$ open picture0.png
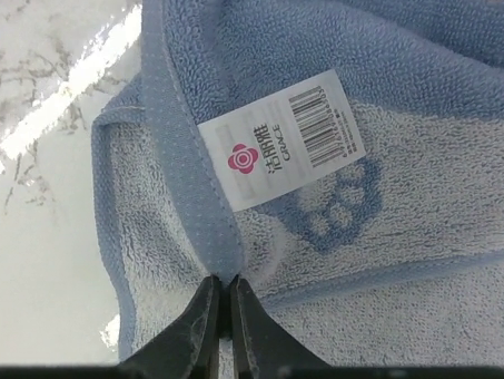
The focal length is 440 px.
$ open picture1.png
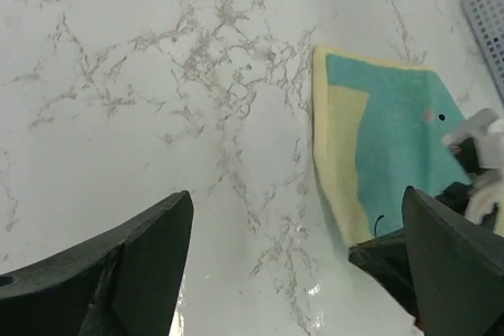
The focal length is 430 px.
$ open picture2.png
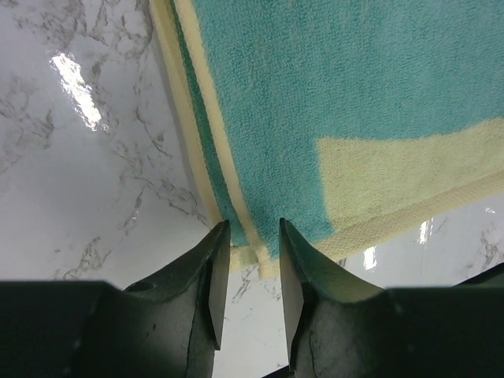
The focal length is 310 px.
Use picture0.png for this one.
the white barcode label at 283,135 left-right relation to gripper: right
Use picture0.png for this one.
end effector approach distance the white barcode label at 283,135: 4 cm
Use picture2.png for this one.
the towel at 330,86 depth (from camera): 13 cm
